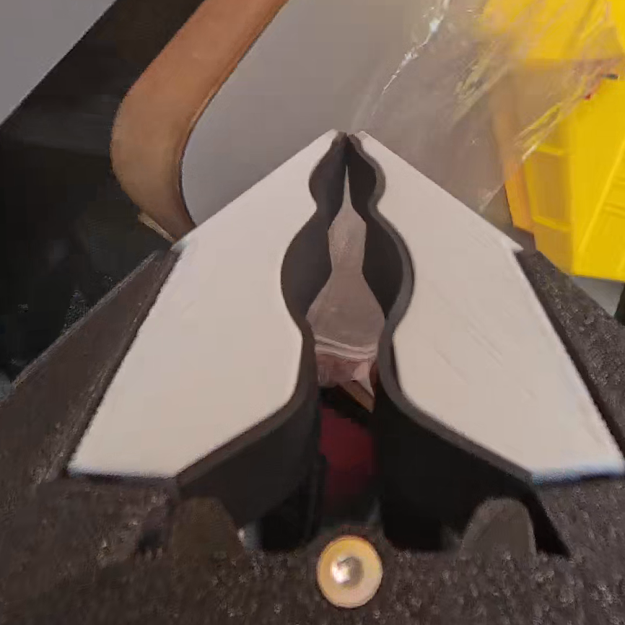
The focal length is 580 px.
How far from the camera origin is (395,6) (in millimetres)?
191

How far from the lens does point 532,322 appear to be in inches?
3.24

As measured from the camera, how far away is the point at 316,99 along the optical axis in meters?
0.177

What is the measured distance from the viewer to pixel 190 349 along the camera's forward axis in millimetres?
82

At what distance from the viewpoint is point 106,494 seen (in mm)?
68

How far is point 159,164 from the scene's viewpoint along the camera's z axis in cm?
15.2

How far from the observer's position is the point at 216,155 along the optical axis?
0.510ft

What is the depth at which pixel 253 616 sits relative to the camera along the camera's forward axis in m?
0.055
